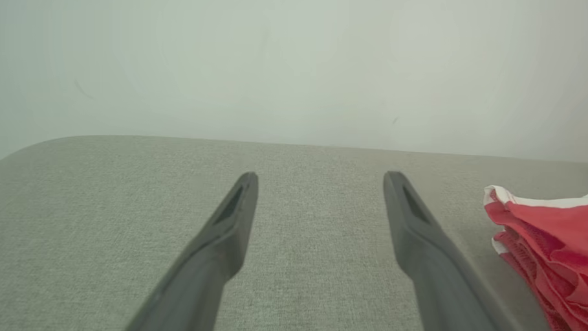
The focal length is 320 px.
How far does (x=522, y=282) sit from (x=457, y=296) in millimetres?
247

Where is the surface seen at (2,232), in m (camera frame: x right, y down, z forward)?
(-0.248, 0.057, 0.270)

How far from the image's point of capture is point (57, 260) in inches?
9.55

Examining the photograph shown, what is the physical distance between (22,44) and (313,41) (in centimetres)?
50.3

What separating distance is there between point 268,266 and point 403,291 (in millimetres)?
106

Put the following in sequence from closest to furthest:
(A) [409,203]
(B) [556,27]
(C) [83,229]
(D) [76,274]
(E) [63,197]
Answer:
(A) [409,203] → (D) [76,274] → (C) [83,229] → (E) [63,197] → (B) [556,27]

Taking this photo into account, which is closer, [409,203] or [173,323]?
[173,323]

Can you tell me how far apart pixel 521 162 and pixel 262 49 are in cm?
48.5

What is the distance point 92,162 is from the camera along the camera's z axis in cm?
38.2

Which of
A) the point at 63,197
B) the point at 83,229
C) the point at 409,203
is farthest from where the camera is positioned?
the point at 63,197

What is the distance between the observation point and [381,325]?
20.7 cm

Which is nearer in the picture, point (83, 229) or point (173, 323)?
point (173, 323)

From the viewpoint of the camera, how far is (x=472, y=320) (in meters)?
0.057

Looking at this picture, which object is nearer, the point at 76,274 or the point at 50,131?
the point at 76,274

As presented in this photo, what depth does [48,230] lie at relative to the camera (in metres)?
0.271

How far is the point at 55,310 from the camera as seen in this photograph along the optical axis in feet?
0.678

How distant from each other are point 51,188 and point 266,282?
0.258 meters

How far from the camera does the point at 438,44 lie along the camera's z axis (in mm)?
572

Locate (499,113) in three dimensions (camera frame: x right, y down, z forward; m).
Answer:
(0.441, -0.114, 0.633)

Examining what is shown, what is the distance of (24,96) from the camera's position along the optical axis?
23.10 inches

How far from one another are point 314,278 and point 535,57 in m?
0.664

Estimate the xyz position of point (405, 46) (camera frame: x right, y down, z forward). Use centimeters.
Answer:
(21.1, -22.3, 57.2)

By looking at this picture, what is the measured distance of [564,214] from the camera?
241mm
